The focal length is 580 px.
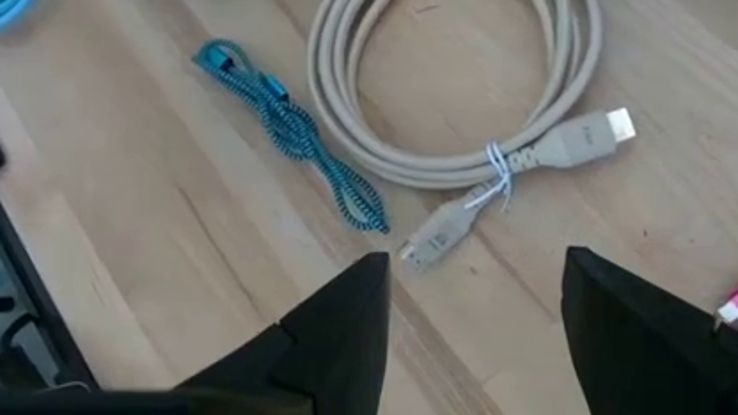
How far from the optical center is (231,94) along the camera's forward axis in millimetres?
338

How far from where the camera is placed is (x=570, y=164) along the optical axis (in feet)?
0.81

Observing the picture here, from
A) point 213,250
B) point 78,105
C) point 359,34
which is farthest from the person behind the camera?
point 78,105

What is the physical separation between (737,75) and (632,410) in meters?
0.22

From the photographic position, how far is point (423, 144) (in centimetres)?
29.2

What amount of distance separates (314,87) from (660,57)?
172 millimetres

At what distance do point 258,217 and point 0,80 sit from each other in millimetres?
229

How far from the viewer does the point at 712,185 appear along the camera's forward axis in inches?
9.45

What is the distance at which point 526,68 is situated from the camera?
0.28 m

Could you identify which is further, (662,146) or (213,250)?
(213,250)

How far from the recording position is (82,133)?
0.38 metres

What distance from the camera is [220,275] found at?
0.33m

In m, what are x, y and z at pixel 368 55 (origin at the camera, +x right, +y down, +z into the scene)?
(0.000, -0.082, 0.308)

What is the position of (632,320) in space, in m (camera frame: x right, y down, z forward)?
(0.035, 0.015, 0.075)

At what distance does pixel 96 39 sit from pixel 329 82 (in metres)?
0.18

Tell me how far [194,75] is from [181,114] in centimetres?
2.4

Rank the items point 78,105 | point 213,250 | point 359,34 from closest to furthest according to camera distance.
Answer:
point 359,34 < point 213,250 < point 78,105

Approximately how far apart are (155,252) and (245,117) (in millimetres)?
96

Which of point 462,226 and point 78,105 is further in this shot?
point 78,105

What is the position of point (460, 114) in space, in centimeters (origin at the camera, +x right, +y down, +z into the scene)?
(4.6, -4.7, 28.6)

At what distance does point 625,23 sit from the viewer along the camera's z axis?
258mm

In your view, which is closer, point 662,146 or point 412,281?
point 662,146

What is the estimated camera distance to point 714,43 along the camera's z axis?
0.797 feet
